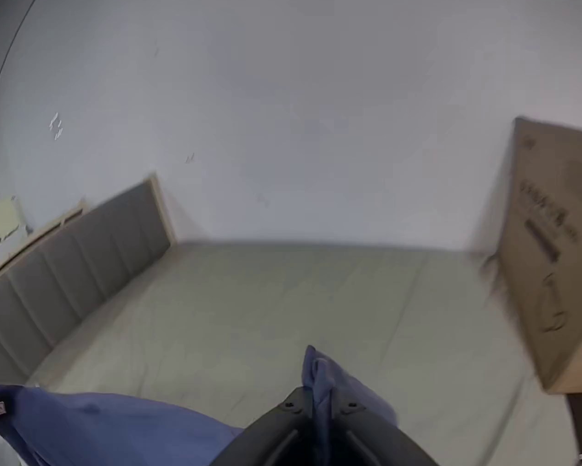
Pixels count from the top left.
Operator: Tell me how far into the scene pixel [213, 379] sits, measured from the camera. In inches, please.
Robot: 20.4 inches
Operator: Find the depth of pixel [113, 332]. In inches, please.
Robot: 28.8 inches
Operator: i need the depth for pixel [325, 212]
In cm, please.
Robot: 100.1 centimetres
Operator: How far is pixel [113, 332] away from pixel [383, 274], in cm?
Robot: 93.8 centimetres
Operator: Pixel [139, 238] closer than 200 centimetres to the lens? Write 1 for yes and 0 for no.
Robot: 1
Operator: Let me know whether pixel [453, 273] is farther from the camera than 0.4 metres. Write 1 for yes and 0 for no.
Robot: 1
